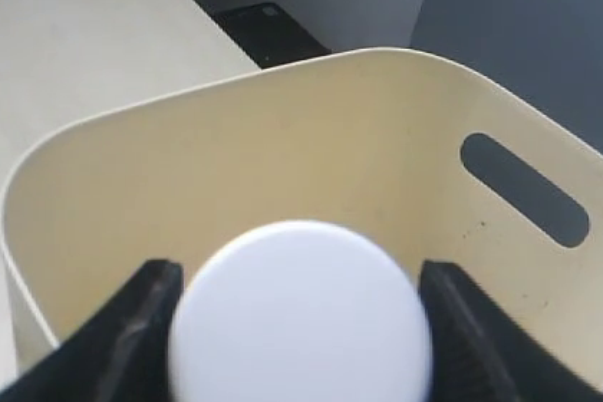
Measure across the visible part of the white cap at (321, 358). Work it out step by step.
Real size ≈ 3.3 cm
Edges: (168, 358), (431, 358)
Size in pixels = 431 − 168 = 263 px
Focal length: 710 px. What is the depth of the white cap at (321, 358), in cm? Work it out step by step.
Distance from the camera = focal length × real size ÷ size in pixels = 710 × 3.3 ÷ 263 = 8.9 cm
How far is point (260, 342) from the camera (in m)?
0.092
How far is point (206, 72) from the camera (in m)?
0.559
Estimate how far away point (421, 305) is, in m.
0.099
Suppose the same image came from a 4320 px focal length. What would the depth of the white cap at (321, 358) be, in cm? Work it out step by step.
Distance from the camera = focal length × real size ÷ size in pixels = 4320 × 3.3 ÷ 263 = 54.2 cm
